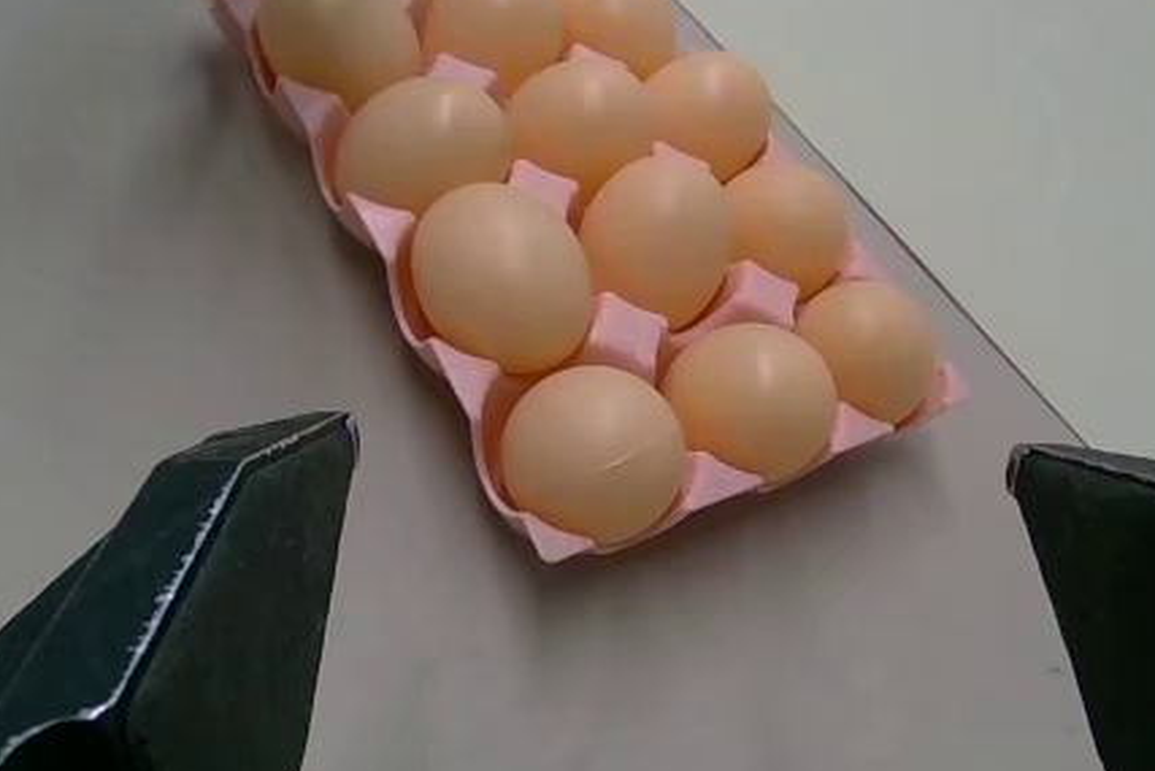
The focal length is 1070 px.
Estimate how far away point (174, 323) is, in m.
0.257
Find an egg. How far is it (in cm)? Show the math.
Location: (593, 453)
Endpoints: (512, 409), (677, 492)
Span in the image = √((677 − 512)² + (492 − 409)²) = 185 px
Real span ≈ 3.9 cm
Distance from the camera = focal length × real span ÷ span in the image = 1070 × 3.9 ÷ 185 = 22.6 cm
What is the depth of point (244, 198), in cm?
29.2
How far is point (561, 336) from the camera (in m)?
0.243
